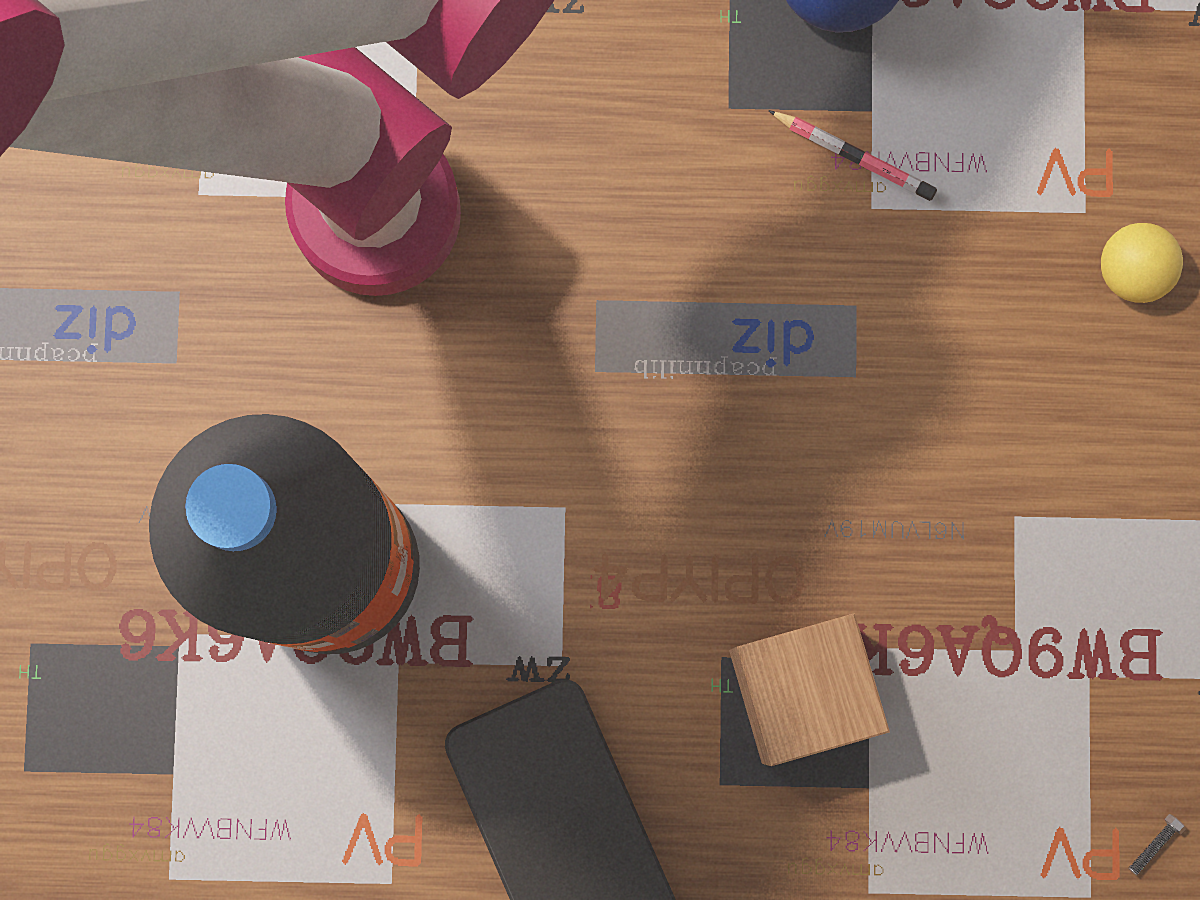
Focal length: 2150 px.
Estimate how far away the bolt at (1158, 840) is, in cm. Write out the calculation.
Actual size ≈ 3.4 cm
Opposite edges: (1129, 869), (1179, 820)
Apparent size = √((1179 - 1129)² + (869 - 820)²) = 70 px
Depth = focal length · actual size / apparent size = 2150 · 3.4 / 70 = 104.4 cm
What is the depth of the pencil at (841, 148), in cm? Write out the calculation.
Actual size ≈ 9.5 cm
Opposite edges: (769, 111), (934, 195)
Apparent size = √((934 - 769)² + (195 - 111)²) = 185 px
Depth = focal length · actual size / apparent size = 2150 · 9.5 / 185 = 110.4 cm
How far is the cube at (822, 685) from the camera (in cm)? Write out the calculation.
Actual size ≈ 6.2 cm
Opposite edges: (746, 708), (871, 672)
Apparent size = √((871 - 746)² + (708 - 672)²) = 130 px
Depth = focal length · actual size / apparent size = 2150 · 6.2 / 130 = 102.5 cm
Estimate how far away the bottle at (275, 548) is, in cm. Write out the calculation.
Actual size ≈ 8.6 cm
Opposite edges: (199, 620), (361, 469)
Apparent size = √((361 - 199)² + (620 - 469)²) = 221 px
Depth = focal length · actual size / apparent size = 2150 · 8.6 / 221 = 83.7 cm
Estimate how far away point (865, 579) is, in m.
1.073
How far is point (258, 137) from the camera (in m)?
0.762
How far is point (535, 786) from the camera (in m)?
1.052
